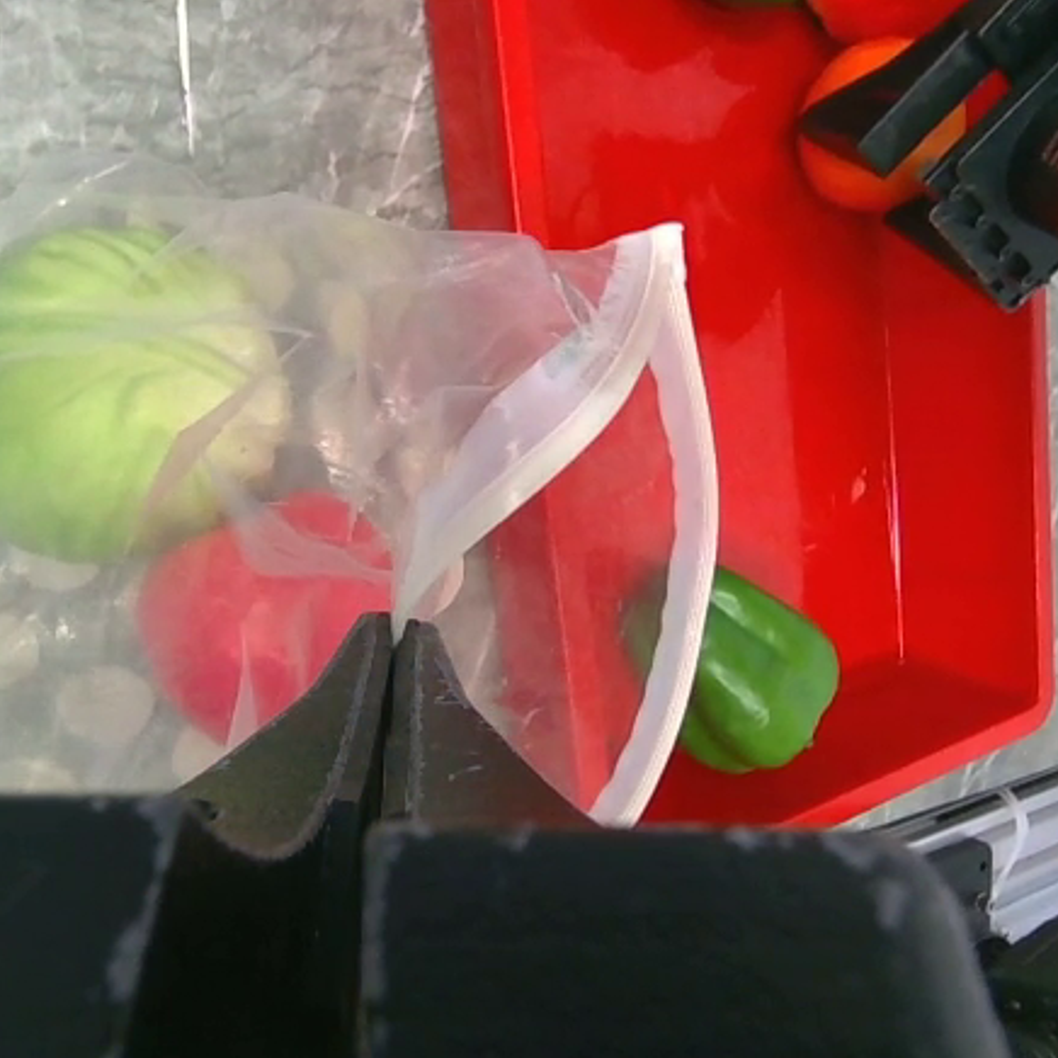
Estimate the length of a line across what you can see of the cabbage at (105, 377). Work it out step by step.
Real size ≈ 9.3 cm
Edges: (72, 231), (145, 550)
Apparent size = sqrt((145 - 72)^2 + (550 - 231)^2) = 327 px
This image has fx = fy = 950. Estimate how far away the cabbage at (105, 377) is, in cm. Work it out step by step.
Depth = focal length * real size / apparent size = 950 * 9.3 / 327 = 27.0 cm
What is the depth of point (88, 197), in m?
0.317
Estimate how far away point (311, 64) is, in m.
0.349
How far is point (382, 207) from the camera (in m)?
0.366
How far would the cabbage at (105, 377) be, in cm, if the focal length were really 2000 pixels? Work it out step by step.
Depth = focal length * real size / apparent size = 2000 * 9.3 / 327 = 56.9 cm
